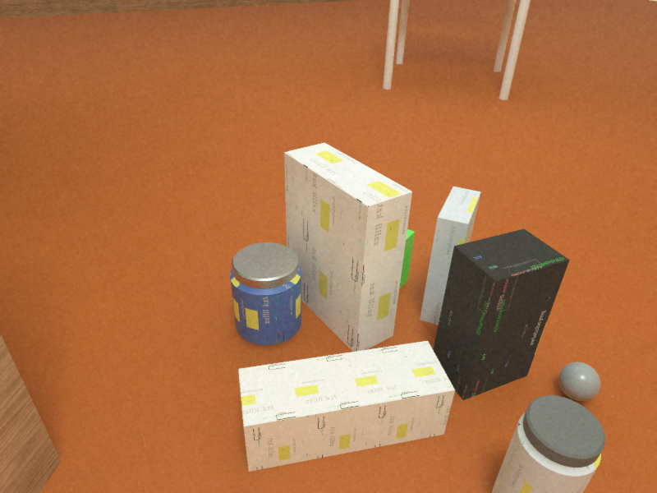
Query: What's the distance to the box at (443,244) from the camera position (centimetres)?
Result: 58.6cm
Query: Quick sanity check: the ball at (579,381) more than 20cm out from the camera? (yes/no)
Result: Yes
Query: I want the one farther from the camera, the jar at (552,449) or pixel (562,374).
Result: Pixel (562,374)
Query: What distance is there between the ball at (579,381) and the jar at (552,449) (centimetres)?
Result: 20.4cm
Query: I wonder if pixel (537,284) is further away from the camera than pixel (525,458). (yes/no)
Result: Yes
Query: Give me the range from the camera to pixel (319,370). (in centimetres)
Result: 48.7cm
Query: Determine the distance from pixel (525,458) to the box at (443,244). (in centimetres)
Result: 26.7cm
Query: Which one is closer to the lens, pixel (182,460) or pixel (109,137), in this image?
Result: Pixel (182,460)
